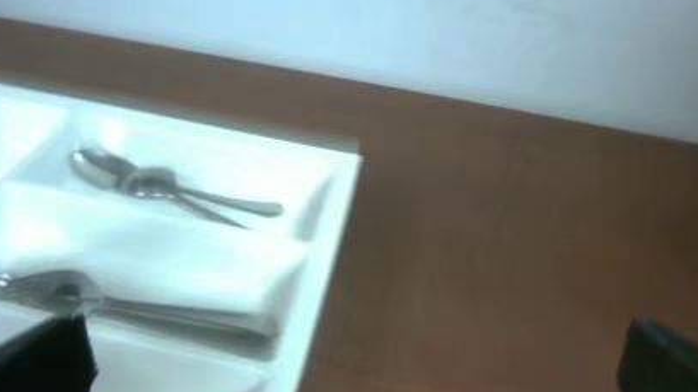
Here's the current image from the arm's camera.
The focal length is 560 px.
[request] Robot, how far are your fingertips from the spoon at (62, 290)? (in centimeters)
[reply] The fingertips are 34.9 cm from the spoon at (62, 290).
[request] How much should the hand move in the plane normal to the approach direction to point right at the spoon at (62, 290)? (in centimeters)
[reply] The sideways and vertical offset from the gripper's axis to the spoon at (62, 290) is 19.9 cm to the left and 17.7 cm down.
